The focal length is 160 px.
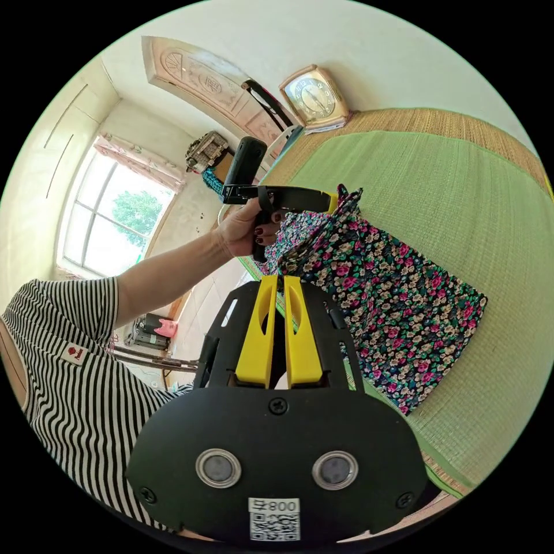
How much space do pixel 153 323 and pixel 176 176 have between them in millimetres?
2894

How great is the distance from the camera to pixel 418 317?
0.198m

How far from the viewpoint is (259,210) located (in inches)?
8.28

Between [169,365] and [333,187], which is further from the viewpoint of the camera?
[169,365]

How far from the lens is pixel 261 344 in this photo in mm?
72

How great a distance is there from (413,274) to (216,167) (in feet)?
7.355

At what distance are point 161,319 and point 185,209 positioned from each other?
7.709 feet

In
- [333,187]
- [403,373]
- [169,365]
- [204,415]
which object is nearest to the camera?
[204,415]

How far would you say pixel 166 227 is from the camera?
90.64 inches

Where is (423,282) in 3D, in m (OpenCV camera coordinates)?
(0.237, 0.000, 0.207)

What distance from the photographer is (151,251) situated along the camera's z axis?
2.383 m

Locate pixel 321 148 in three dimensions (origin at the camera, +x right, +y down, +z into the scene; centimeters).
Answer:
(18.6, -60.1, 57.3)

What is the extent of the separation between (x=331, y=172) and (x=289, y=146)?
546 millimetres

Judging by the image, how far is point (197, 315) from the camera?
94.99 inches

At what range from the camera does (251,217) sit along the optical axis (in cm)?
21.7

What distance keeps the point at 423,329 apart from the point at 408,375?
0.074m

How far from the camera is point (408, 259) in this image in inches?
9.31

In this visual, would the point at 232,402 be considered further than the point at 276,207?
No

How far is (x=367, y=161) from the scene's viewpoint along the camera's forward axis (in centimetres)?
38.4

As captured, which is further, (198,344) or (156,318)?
(156,318)

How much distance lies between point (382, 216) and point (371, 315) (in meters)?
0.240

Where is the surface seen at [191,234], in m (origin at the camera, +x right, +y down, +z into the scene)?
(-1.554, -0.848, 2.591)

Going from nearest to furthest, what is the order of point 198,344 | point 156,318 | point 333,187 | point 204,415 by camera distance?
point 204,415
point 333,187
point 198,344
point 156,318
